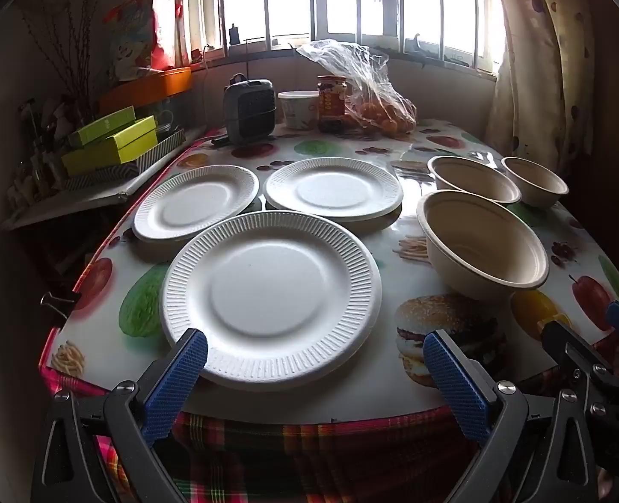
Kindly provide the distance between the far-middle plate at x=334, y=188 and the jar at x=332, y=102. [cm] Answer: 30.0
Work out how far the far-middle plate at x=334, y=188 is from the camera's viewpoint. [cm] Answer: 33.9
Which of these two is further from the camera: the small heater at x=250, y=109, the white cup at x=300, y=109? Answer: white cup
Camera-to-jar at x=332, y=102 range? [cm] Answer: 51.2
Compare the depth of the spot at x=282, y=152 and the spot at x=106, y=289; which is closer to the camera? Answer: spot at x=106, y=289
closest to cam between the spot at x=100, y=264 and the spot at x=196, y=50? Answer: spot at x=100, y=264
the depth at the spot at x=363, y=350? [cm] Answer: 16.7
